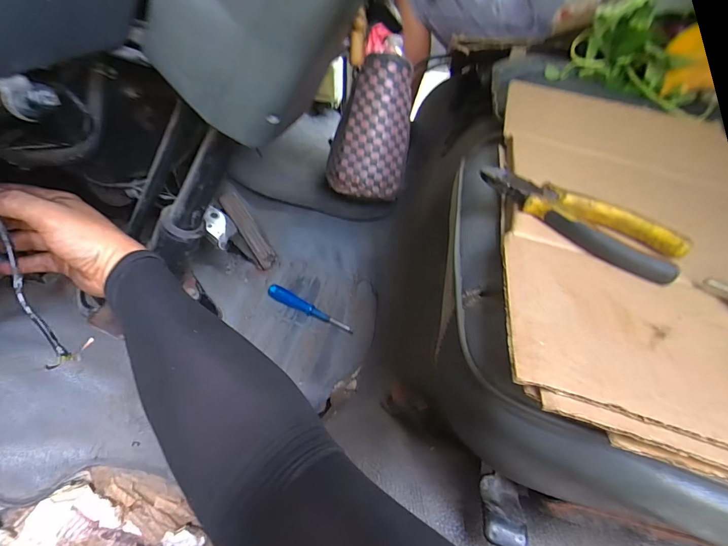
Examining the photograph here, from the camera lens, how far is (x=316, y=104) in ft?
4.678

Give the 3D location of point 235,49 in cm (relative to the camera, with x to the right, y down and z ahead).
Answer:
(-10.1, -17.5, 29.6)

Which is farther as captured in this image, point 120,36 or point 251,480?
point 120,36

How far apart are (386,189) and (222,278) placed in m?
0.409

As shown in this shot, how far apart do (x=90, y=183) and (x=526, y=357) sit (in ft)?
1.879

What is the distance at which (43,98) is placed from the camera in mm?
247

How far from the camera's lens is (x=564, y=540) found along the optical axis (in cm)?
25.9

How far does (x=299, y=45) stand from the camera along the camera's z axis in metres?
0.303

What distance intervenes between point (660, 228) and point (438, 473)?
0.837 feet

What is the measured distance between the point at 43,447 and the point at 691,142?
0.943 meters

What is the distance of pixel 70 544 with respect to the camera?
1.614ft

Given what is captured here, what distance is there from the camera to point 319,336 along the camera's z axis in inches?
27.81

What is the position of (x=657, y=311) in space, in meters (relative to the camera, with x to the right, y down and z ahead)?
(0.180, 0.024, 0.232)

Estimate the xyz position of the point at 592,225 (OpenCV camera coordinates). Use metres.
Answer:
(0.164, -0.034, 0.272)

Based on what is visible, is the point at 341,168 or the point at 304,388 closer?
the point at 304,388

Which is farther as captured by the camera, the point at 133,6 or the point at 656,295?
the point at 133,6

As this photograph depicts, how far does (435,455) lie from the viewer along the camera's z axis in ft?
1.071

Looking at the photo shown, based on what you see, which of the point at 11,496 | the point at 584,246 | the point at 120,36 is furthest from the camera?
the point at 11,496

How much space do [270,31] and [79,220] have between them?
0.238 metres

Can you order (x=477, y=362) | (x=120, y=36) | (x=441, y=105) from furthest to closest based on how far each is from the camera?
(x=441, y=105)
(x=120, y=36)
(x=477, y=362)

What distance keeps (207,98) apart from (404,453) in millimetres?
354

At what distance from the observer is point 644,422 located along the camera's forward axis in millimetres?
171

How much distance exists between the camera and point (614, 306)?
224 millimetres
